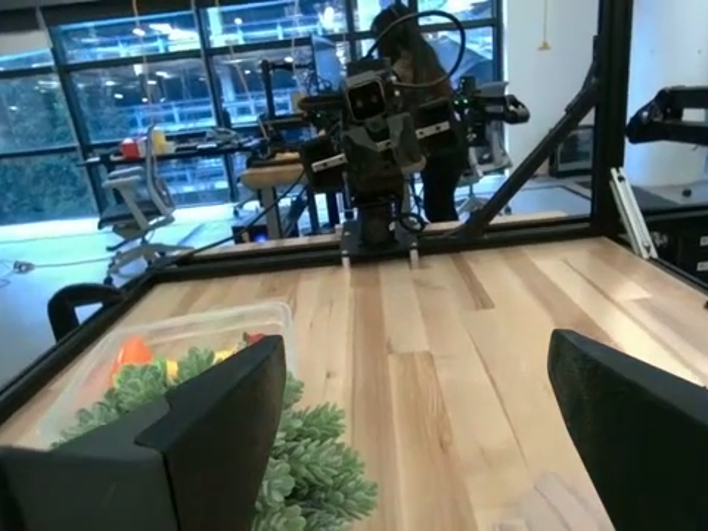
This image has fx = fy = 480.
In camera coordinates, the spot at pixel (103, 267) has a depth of 3.741 m.
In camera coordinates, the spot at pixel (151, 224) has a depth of 3.446 m.
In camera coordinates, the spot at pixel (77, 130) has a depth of 4.232 m.
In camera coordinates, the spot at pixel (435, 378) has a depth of 0.435 m.
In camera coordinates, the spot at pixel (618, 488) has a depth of 0.079 m.
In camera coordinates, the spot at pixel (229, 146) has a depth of 3.690 m.
